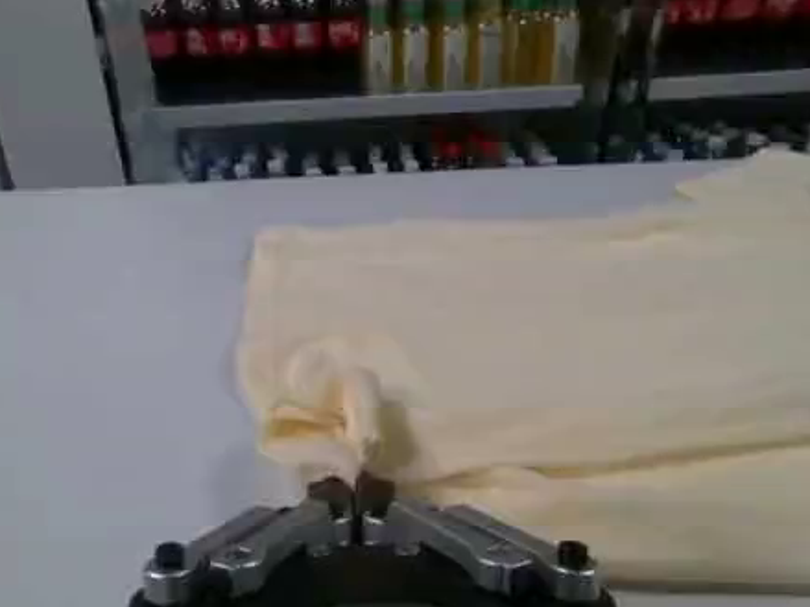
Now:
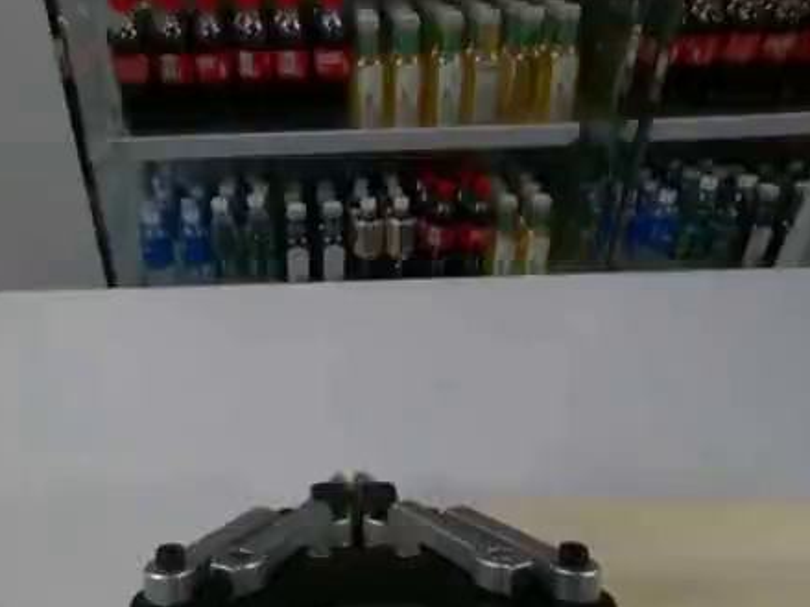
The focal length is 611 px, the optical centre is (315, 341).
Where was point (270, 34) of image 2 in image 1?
[287, 9]
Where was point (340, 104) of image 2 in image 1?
[352, 73]
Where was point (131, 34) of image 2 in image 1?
[161, 12]
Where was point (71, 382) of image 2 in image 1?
[85, 238]
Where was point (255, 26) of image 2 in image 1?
[272, 2]
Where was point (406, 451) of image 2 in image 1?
[343, 268]
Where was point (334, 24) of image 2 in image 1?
out of view
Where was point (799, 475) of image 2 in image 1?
[664, 278]
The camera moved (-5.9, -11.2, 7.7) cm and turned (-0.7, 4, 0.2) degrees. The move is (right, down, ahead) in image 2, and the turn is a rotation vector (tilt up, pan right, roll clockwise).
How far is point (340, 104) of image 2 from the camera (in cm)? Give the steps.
Match in image 1: (352, 73)
Lens distortion: small
Corrected for the turn = (352, 73) rotated by (0.7, -4, -0.2) degrees = (308, 64)
Shift in y = 64 - 104 = -40 px
Pixels from centre = 64 - 341 = -277 px
Depth = (focal length · move down - pixels from centre · move ahead) / shift = (611 · (-11.2) - (-277) · 7.7) / (-40) = (-6843.2 - (-2132.9)) / (-40) = -4710.3 / (-40) = 117.8 cm
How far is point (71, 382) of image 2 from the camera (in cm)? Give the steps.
Match in image 1: (85, 238)
Lens distortion: small
Corrected for the turn = (85, 238) rotated by (0.7, -4, -0.2) degrees = (34, 228)
Shift in y = 228 - 382 = -154 px
Pixels from centre = 228 - 341 = -113 px
Depth = (focal length · move down - pixels from centre · move ahead) / shift = (611 · (-11.2) - (-113) · 7.7) / (-154) = (-6843.2 - (-870.1)) / (-154) = -5973.1 / (-154) = 38.8 cm
